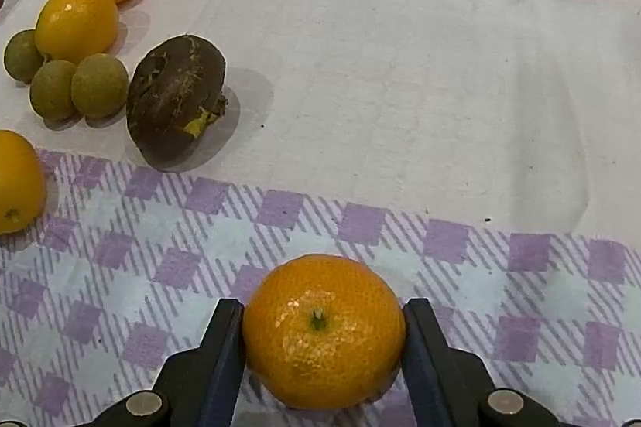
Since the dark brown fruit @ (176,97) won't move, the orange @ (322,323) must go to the left in the image to meet it.
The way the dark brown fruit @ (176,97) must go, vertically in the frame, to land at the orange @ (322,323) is down.
